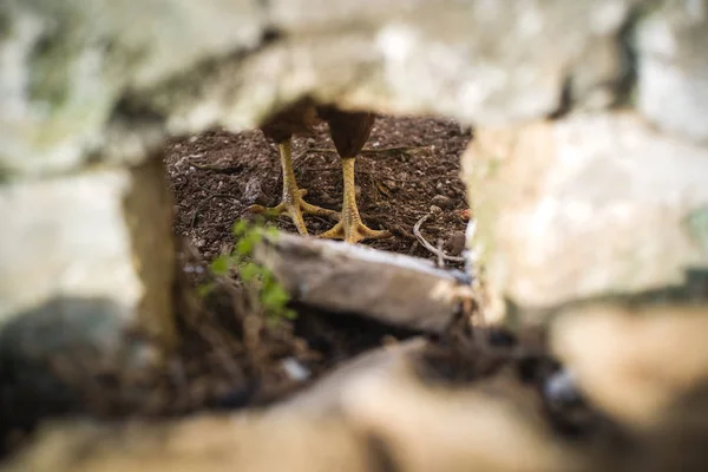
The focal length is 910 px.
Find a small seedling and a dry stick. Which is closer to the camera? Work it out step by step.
Small seedling: at (253, 271), depth: about 74.9 cm
Dry stick: at (431, 246), depth: about 101.3 cm
Depths: 74.9 < 101.3
Answer: small seedling
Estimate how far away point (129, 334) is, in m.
0.640
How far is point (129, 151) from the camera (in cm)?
64.2
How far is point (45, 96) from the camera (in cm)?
62.6
